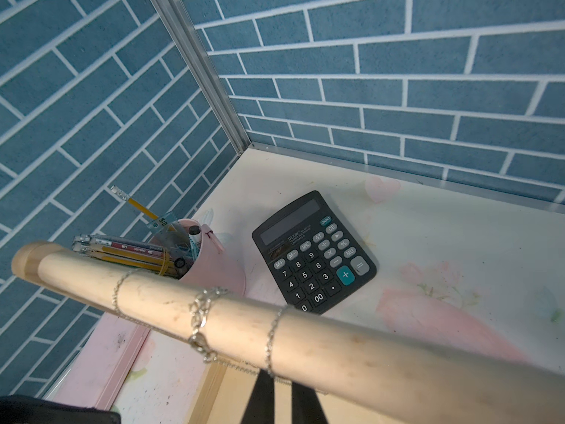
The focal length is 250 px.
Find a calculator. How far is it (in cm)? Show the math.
Location: (321, 266)
Edges: (280, 209), (342, 299)
Span in pixels = sqrt((342 - 280)^2 + (299 - 209)^2) = 109 px
Real span: about 14.7 cm
Depth = focal length * real span / span in pixels = 250 * 14.7 / 109 = 33.7 cm
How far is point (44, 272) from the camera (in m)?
0.134
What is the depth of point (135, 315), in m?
0.099
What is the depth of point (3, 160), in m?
0.331
